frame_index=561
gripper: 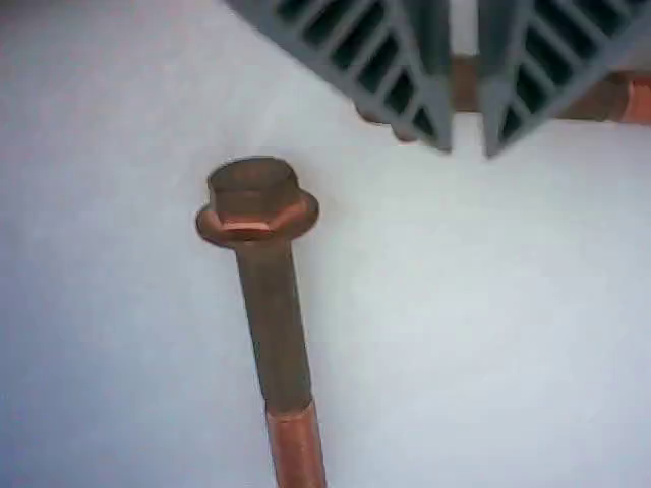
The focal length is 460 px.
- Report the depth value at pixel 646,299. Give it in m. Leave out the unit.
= 0.147
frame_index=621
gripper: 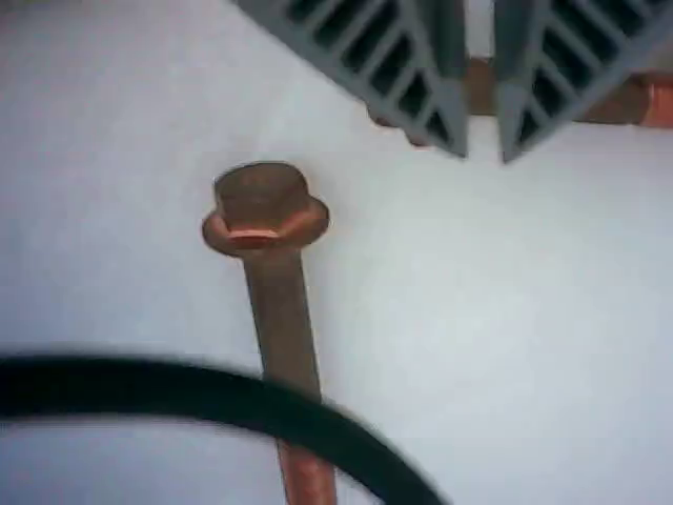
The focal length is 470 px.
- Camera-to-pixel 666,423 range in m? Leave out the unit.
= 0.139
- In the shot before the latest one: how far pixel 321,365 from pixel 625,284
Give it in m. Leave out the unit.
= 0.105
